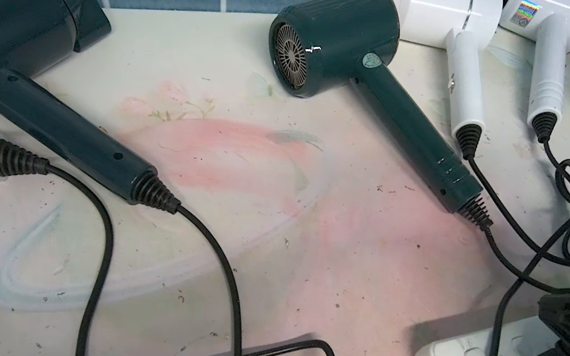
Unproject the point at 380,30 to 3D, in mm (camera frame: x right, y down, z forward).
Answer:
(91, -125, 362)

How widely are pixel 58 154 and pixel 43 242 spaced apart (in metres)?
0.06

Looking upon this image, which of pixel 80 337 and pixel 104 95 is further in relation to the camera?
pixel 104 95

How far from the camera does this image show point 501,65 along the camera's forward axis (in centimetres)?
47.2

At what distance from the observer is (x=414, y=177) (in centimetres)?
34.4

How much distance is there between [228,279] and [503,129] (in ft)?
1.11

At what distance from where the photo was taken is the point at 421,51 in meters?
0.46

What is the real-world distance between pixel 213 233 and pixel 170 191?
0.04 metres

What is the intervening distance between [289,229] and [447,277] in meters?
0.14

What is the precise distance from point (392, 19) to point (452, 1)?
0.10 metres

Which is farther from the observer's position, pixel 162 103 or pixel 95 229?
pixel 162 103

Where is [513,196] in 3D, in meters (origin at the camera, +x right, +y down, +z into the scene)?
(0.229, 0.018, 0.350)

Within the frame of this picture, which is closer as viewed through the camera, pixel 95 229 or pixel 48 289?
pixel 48 289

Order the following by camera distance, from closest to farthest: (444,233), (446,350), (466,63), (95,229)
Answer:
(446,350) → (95,229) → (444,233) → (466,63)

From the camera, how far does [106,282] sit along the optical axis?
0.25 meters

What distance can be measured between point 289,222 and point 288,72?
14.8 centimetres

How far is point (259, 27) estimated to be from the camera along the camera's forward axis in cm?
43.1

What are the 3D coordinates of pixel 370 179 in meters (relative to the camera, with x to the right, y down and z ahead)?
(0.079, 0.004, 0.335)

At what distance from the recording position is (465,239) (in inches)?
12.30

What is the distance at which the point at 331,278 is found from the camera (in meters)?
0.27

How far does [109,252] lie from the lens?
26.1 cm

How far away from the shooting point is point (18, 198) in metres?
0.28

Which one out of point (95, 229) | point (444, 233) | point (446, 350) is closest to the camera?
point (446, 350)
